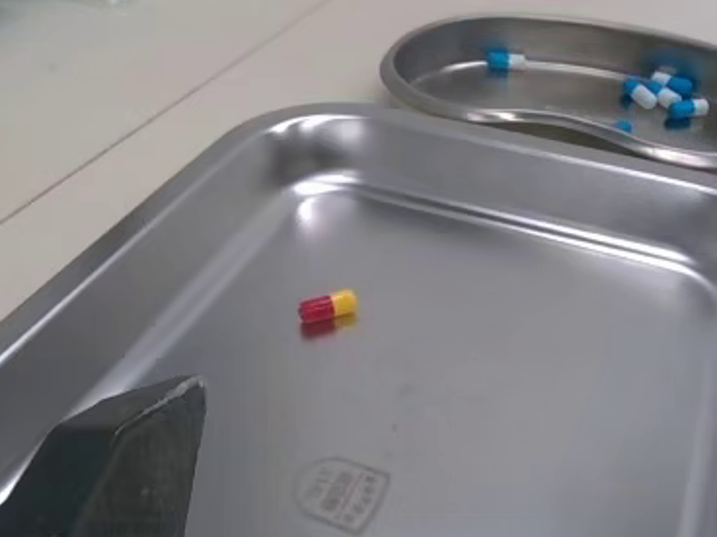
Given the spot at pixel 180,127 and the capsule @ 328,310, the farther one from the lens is the spot at pixel 180,127.
